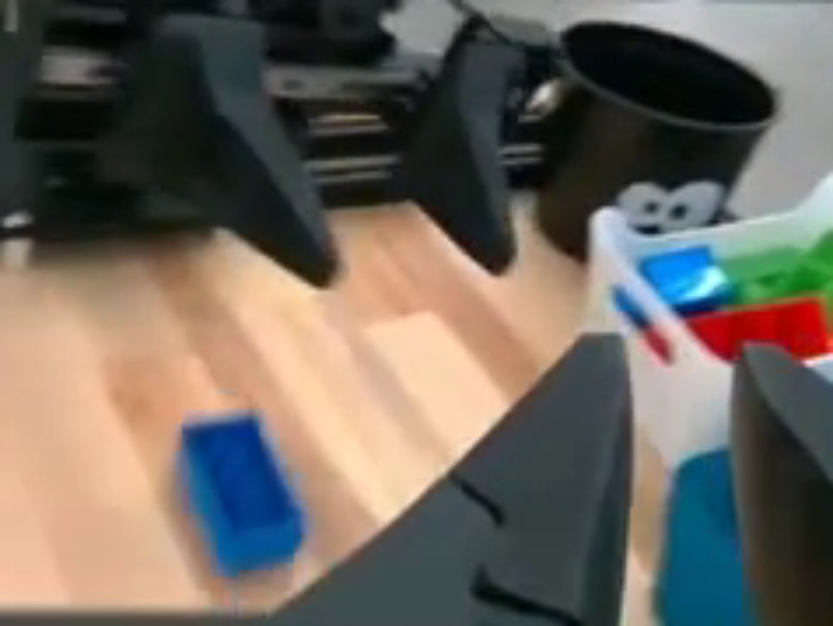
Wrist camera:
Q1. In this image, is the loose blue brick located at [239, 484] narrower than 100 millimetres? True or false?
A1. true

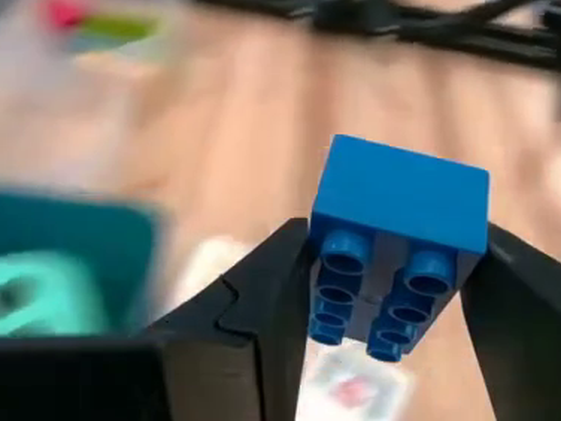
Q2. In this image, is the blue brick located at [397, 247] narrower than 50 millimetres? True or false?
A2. true

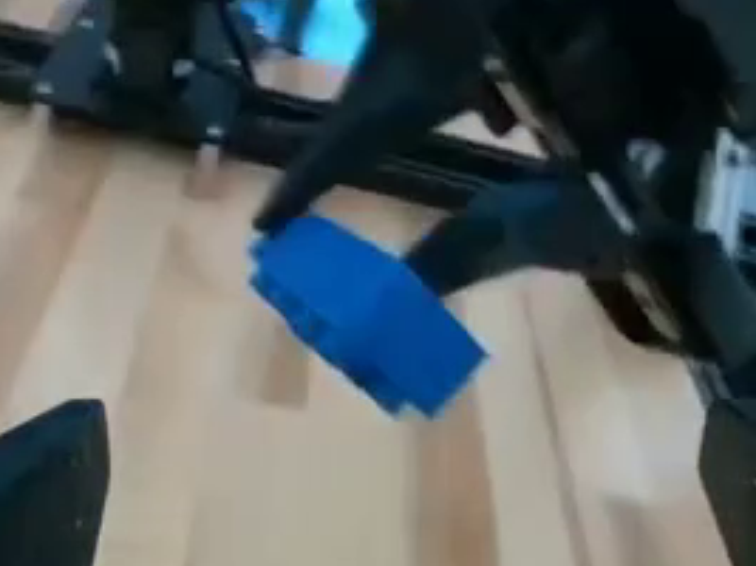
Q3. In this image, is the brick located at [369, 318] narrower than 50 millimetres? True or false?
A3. true

